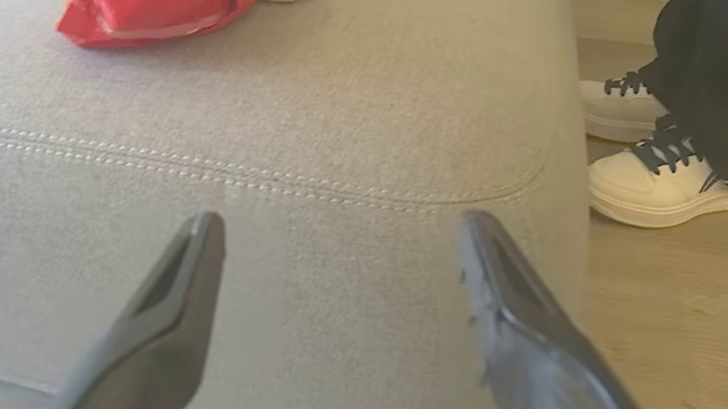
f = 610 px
sensor-to-seat at (375, 40) distance: 39.3 centimeters
sensor-to-pixel (697, 281) distance: 74.0 centimeters
sensor-to-pixel (24, 229) distance: 36.7 centimeters
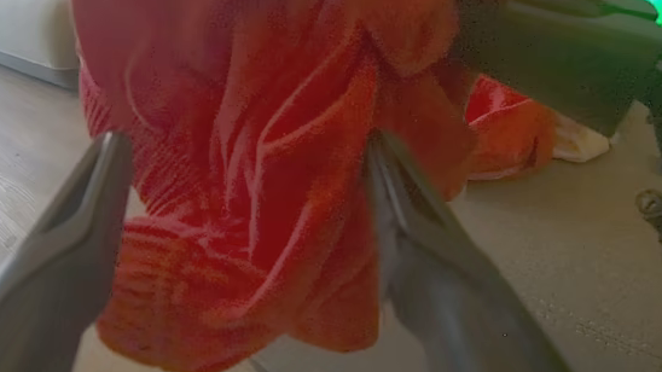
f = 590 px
sensor-to-pixel (260, 7) distance: 12.0 centimeters
sensor-to-pixel (288, 81) distance: 12.1 centimeters
sensor-to-pixel (212, 112) distance: 13.3 centimeters
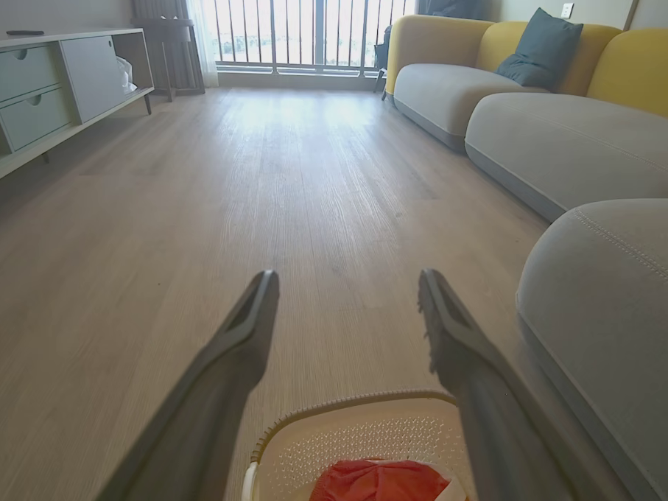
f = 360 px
sensor-to-basket at (361, 418) distance: 48.7 centimeters
sensor-to-yellow-backed sofa at (590, 123) distance: 103.6 centimeters
sensor-to-pixel (301, 387) distance: 66.8 centimeters
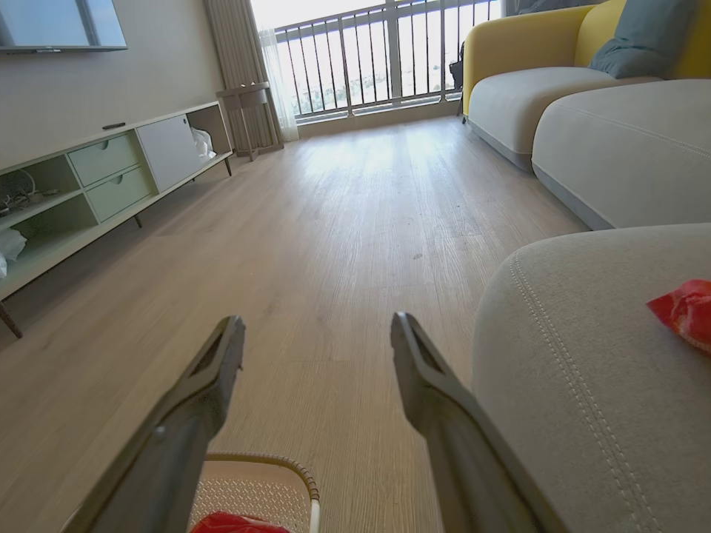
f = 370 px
sensor-to-long low TV cabinet at (64, 200) distance: 119.5 centimeters
sensor-to-pixel (41, 232) distance: 132.9 centimeters
sensor-to-seat at (596, 386) distance: 28.4 centimeters
